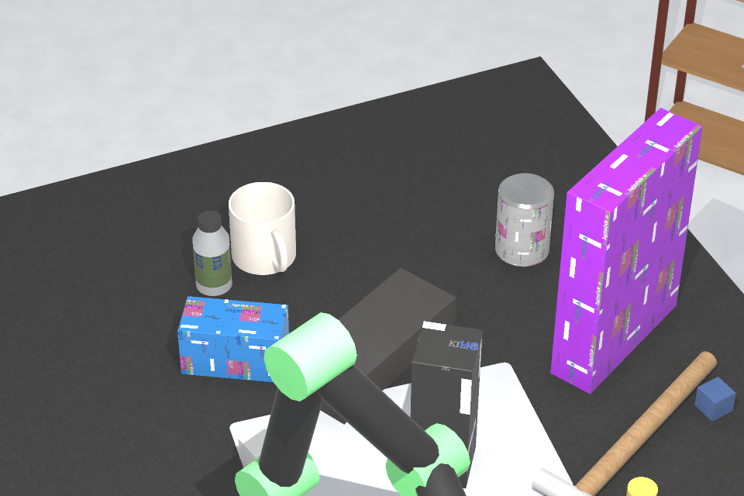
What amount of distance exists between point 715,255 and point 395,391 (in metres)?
1.388

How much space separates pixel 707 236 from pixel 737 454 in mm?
1388

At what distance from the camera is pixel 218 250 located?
98.22 inches

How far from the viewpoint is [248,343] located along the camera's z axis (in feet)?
7.814

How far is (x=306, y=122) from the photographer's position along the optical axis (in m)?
2.828

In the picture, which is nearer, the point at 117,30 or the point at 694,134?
the point at 694,134

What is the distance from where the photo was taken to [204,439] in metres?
2.349

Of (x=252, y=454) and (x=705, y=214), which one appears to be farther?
(x=705, y=214)

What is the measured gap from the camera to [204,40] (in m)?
4.164

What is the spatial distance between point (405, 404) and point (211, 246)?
1.095ft

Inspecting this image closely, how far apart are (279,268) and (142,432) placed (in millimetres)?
314

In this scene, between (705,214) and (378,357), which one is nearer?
(378,357)

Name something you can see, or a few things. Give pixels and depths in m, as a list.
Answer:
- box [229, 337]: 2.379 m
- mug [263, 228]: 2.521 m

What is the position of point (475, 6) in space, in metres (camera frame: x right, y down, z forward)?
(0.231, -0.539, 4.266)

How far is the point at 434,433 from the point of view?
2.091 meters

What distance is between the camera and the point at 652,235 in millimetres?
2352

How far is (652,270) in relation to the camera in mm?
2403

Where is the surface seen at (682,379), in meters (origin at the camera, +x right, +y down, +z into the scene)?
(0.389, 0.165, 2.392)
